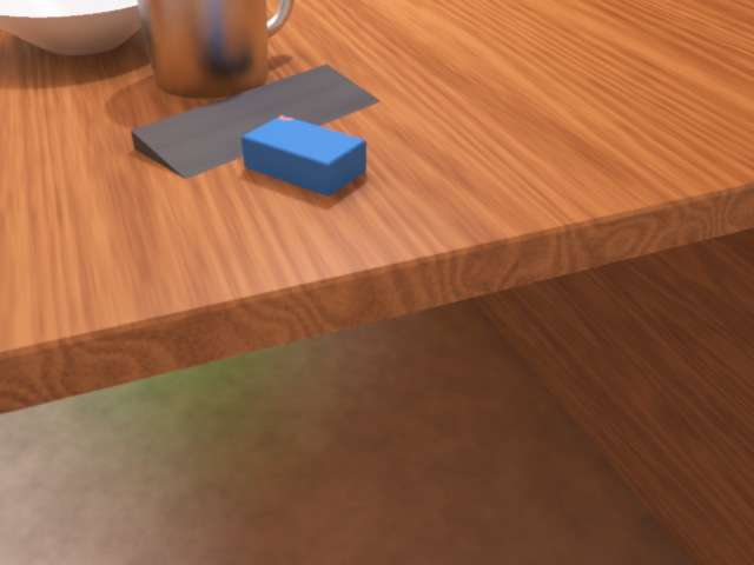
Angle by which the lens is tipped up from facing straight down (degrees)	54
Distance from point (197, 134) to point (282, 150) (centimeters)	6.8
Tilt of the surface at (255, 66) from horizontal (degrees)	86
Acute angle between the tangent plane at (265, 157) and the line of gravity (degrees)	0
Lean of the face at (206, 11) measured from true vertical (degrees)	1
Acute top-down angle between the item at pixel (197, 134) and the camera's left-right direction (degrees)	46
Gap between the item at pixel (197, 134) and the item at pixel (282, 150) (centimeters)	0.5
